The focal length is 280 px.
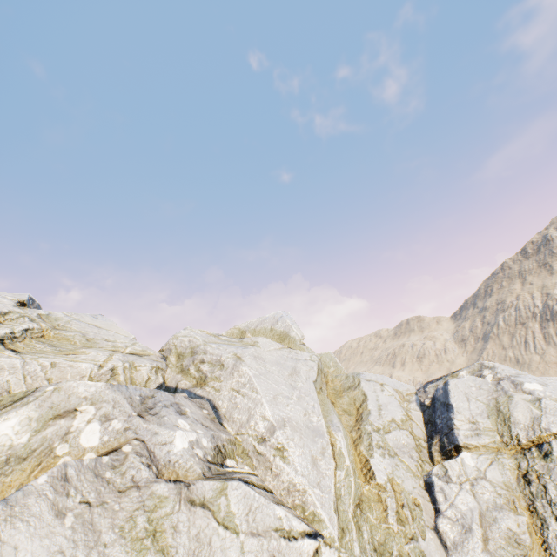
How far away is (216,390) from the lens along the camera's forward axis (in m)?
10.3

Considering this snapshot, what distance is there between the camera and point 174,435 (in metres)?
7.60

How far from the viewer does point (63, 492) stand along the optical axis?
19.0 feet

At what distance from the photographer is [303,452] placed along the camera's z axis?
8133mm

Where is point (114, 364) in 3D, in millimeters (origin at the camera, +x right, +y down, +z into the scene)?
(-6153, 3215, 10445)

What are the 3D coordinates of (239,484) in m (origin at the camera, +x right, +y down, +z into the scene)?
(-0.96, 5.12, 6.92)

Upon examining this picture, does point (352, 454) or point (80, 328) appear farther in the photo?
point (80, 328)

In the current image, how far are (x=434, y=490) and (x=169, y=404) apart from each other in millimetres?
8788

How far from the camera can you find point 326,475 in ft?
25.6

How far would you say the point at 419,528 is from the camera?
7.77 meters

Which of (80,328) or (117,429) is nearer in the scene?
(117,429)

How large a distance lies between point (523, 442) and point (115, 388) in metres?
12.8

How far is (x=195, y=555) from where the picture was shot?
5.75 meters

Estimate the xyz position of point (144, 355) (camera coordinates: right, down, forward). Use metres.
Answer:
(-5.97, 3.42, 12.38)

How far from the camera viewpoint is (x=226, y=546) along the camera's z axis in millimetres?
5965

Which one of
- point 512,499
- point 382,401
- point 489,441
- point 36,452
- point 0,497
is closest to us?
point 0,497

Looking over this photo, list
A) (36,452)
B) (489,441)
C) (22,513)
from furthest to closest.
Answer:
1. (489,441)
2. (36,452)
3. (22,513)

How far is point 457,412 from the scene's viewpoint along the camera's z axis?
10555 millimetres

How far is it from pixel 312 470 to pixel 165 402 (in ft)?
15.7

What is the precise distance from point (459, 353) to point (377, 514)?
83126 millimetres

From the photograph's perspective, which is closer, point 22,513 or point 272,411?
point 22,513

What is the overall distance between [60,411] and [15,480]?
1.55 meters

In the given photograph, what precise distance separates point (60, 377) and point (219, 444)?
580cm
